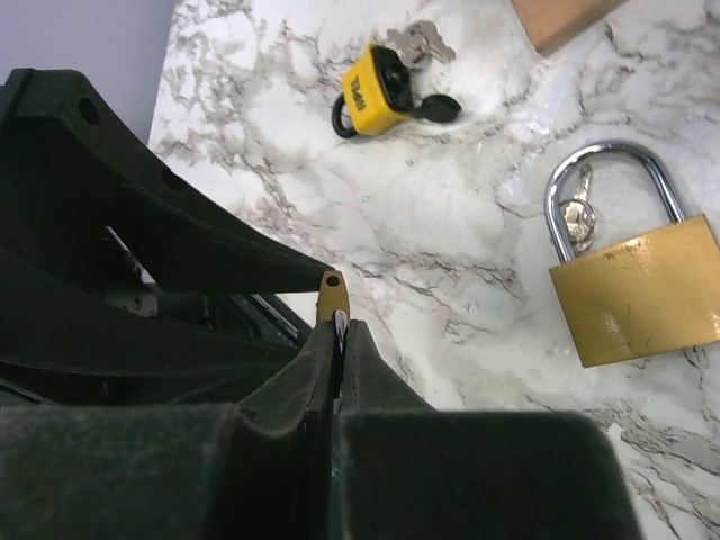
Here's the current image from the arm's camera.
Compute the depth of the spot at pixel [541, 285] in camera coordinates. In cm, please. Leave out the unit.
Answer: 23.4
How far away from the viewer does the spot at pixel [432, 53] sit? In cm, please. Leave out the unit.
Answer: 27.9
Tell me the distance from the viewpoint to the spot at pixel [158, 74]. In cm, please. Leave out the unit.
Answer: 60.8
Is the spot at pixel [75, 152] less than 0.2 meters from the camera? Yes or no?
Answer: Yes
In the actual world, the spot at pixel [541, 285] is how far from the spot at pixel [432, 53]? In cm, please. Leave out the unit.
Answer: 16.1
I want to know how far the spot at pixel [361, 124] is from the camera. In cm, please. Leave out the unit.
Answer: 29.2
